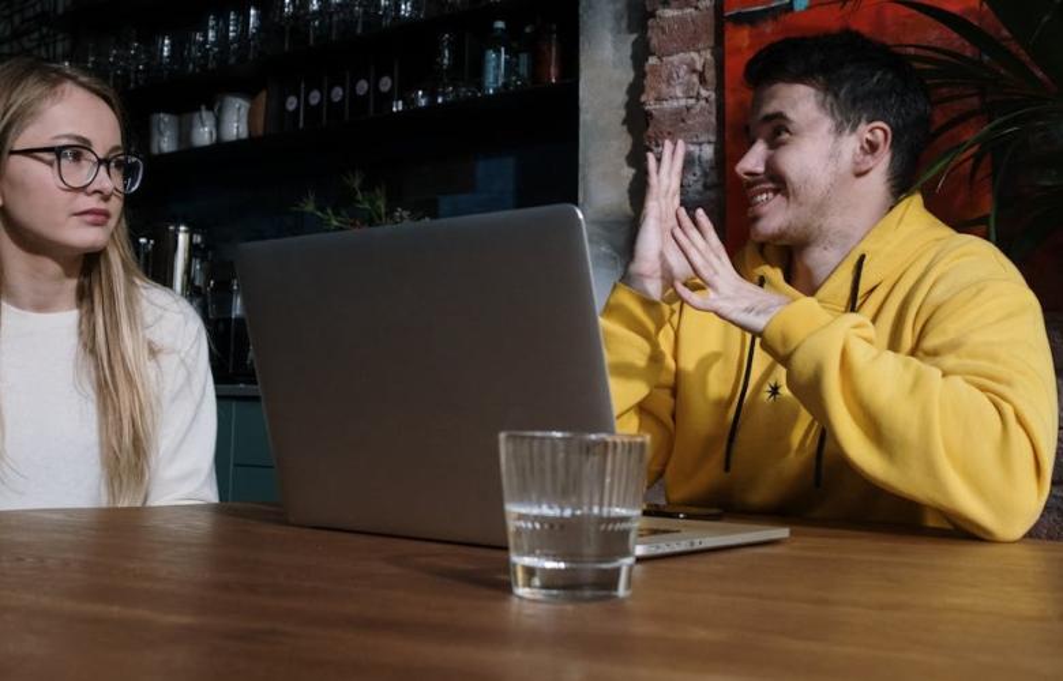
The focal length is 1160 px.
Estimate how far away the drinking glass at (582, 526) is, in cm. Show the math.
Opposite edges: (573, 432), (573, 600)
Physical size ~ 9.6 cm
Size in the image = 600 - 432 = 168 px
Distance = focal length * physical size / size in the image = 1160 * 9.6 / 168 = 66.3 cm
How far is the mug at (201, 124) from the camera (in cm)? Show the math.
Opposite edges: (202, 106), (202, 146)
Physical size ~ 14.5 cm
Size in the image = 146 - 106 = 40 px
Distance = focal length * physical size / size in the image = 1160 * 14.5 / 40 = 420.5 cm
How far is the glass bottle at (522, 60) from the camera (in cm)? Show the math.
Opposite edges: (525, 24), (525, 86)
Physical size ~ 17.8 cm
Size in the image = 86 - 24 = 62 px
Distance = focal length * physical size / size in the image = 1160 * 17.8 / 62 = 333.0 cm
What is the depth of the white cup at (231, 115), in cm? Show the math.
Opposite edges: (233, 94), (233, 141)
Physical size ~ 16.8 cm
Size in the image = 141 - 94 = 47 px
Distance = focal length * physical size / size in the image = 1160 * 16.8 / 47 = 414.6 cm
